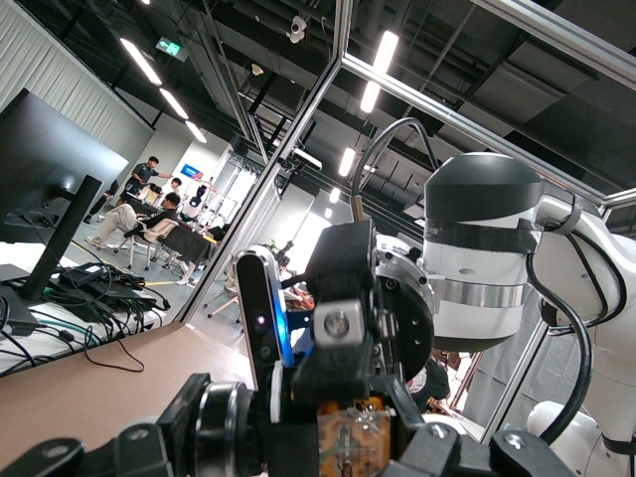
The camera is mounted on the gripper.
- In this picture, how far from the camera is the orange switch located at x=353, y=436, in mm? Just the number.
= 134
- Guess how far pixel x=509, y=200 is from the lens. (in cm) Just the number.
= 30.2
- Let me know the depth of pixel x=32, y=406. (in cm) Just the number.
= 58.0
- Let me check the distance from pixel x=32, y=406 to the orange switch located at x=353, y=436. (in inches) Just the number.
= 25.9
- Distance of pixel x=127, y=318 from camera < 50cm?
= No.
